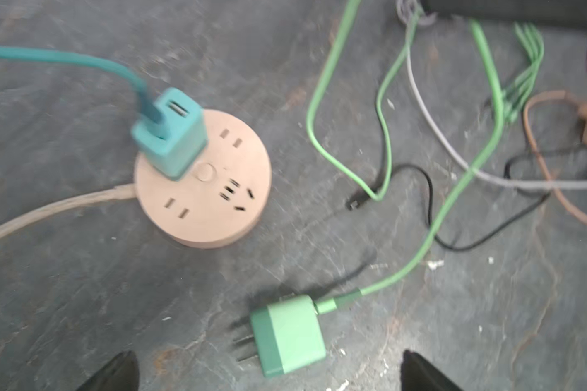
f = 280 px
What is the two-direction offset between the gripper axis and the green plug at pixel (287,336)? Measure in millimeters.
Shift 14 millimeters right and 73 millimeters down.

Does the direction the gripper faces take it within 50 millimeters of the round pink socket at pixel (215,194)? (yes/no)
Yes.

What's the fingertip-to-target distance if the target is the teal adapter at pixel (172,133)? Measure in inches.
5.1 inches away.

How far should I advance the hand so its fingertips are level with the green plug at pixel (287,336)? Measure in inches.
Approximately 2.8 inches.

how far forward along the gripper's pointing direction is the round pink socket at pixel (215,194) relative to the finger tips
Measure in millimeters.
Around 127 millimeters forward.

